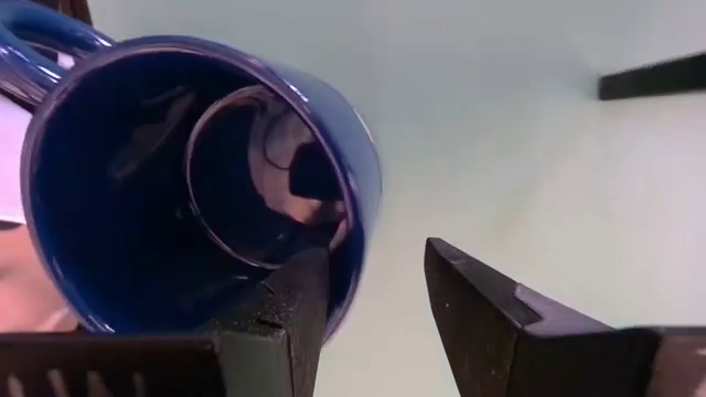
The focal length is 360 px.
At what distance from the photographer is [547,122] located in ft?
0.523

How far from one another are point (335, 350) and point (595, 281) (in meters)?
0.138

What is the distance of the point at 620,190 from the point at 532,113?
5.4 centimetres

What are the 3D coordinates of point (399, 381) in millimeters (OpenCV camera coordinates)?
(27, 102, 199)

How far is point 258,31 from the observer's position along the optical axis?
0.169m

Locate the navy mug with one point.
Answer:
(194,181)

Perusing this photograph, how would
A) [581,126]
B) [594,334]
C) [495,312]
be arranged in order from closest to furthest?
[594,334] → [495,312] → [581,126]

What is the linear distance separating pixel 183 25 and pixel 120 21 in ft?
0.112

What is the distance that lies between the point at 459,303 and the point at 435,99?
108 millimetres

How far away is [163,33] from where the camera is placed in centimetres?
17.5

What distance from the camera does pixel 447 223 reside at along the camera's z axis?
176 millimetres

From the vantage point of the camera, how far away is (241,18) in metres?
0.168

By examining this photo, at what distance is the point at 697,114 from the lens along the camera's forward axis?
0.493 ft

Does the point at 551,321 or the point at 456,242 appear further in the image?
the point at 456,242

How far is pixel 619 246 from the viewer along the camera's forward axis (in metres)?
0.166

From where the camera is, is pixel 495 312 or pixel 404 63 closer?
pixel 495 312

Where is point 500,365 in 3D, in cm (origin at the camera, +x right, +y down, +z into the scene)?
(2.8, 3.1, 6.7)

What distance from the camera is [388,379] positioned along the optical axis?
0.200 metres
